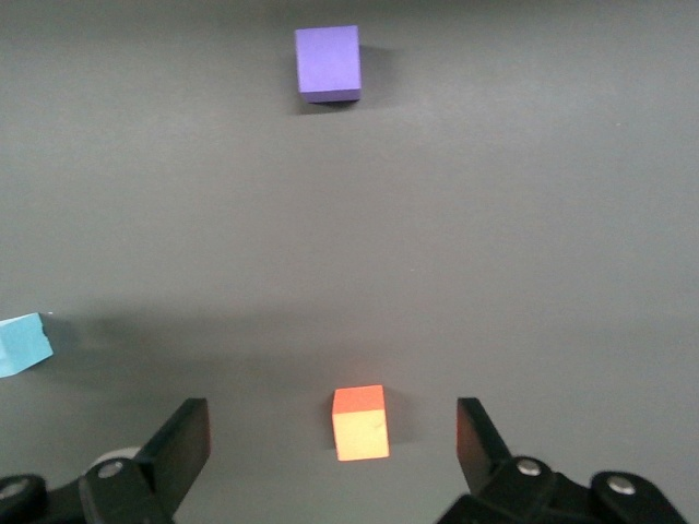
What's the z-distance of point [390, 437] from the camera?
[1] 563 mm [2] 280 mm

[1] 563 mm

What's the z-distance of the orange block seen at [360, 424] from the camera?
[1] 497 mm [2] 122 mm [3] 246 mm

[1] 497 mm

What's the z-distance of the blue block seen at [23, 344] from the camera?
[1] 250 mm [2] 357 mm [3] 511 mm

[3] 511 mm

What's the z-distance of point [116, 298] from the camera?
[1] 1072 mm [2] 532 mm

[2] 532 mm

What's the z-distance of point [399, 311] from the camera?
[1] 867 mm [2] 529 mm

[2] 529 mm

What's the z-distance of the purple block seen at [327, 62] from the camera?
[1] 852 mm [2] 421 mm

[2] 421 mm

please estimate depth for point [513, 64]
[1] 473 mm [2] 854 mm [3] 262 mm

[1] 473 mm

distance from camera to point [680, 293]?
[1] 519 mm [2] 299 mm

[1] 519 mm

